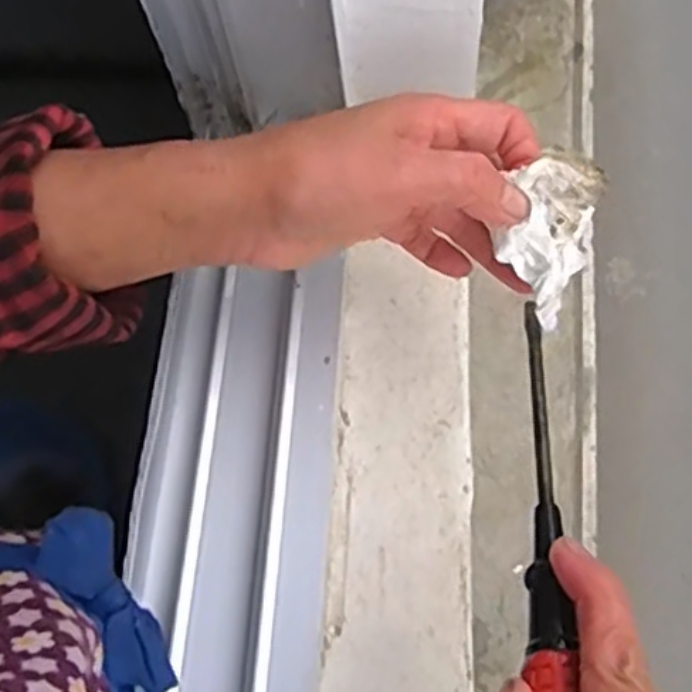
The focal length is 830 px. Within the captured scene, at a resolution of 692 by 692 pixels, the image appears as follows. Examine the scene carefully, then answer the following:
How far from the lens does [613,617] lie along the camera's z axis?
245 mm

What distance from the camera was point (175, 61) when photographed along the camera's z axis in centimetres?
36.8

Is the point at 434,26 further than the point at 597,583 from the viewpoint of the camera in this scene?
Yes

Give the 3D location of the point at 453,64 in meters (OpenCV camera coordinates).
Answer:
(0.051, -0.134, 0.384)

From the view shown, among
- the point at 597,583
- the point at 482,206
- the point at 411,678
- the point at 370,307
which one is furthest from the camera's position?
the point at 370,307

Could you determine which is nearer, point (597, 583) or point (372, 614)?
point (597, 583)

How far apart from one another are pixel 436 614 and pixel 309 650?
0.181ft

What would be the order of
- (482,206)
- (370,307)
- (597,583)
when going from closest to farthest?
(597,583) → (482,206) → (370,307)

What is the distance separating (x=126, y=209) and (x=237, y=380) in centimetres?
10.9

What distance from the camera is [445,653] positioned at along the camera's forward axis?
359mm

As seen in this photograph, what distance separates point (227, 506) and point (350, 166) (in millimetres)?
161

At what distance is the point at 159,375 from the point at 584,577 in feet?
0.67

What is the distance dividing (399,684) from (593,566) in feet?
0.41

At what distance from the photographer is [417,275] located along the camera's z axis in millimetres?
417

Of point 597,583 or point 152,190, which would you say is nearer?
point 597,583

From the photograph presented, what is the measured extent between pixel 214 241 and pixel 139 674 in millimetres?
149

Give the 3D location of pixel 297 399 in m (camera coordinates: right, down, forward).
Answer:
(-0.021, 0.022, 0.372)

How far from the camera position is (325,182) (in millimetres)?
292

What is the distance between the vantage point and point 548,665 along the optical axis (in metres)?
0.25

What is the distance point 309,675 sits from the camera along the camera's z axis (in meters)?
0.34

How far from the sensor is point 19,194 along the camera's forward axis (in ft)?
0.92

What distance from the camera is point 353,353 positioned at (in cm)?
40.1

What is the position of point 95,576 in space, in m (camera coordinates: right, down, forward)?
(-0.086, 0.079, 0.308)
